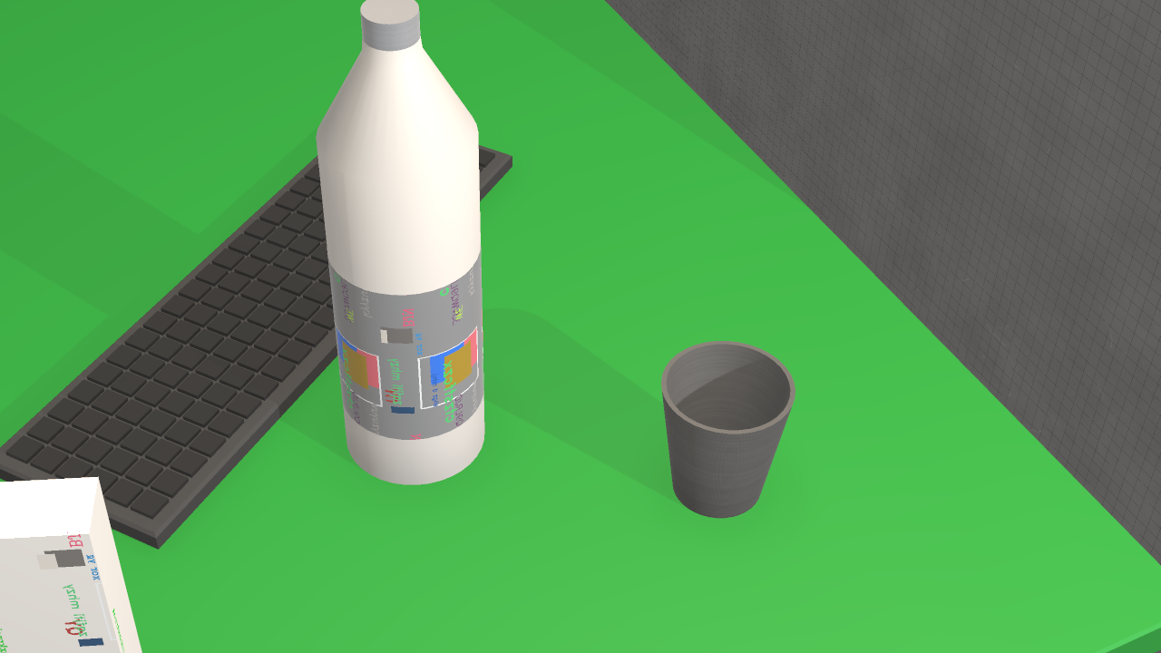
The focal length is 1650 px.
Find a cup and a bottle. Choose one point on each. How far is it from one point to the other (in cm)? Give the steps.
Cup: pixel (724, 402), depth ≈ 102.3 cm
Bottle: pixel (404, 256), depth ≈ 90.1 cm
Difference in the image plane ≈ 20.3 cm
Depth difference = 102.3 − 90.1 = 12.2 cm
Total distance = √(difference in the image plane² + depth difference²) = √(20.3² + 12.2²) = 23.7 cm
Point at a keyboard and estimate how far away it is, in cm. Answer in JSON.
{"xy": [200, 369], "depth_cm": 107.1}
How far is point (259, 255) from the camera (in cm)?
115.9
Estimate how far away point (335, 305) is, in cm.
95.8
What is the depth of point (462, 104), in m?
0.897
